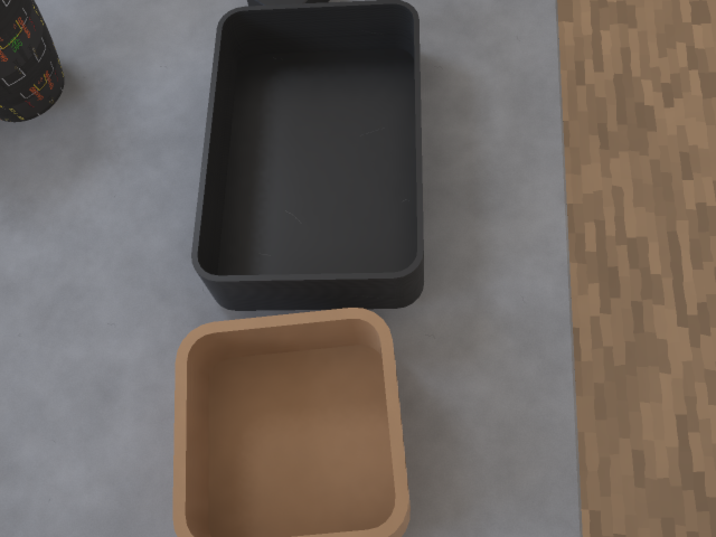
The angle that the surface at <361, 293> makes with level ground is 90°.
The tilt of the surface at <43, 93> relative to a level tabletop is 79°.
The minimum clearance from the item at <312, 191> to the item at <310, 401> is 20 mm.
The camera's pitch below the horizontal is 66°.
